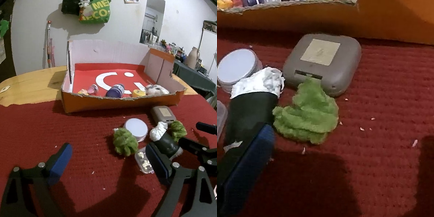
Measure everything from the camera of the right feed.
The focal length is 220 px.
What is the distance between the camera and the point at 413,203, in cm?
10.1 cm
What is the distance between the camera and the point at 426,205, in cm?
9.9 cm
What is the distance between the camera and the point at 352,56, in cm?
14.0 cm
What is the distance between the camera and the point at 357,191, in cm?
11.0 cm
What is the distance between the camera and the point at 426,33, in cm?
14.3 cm
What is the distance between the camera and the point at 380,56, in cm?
15.8 cm
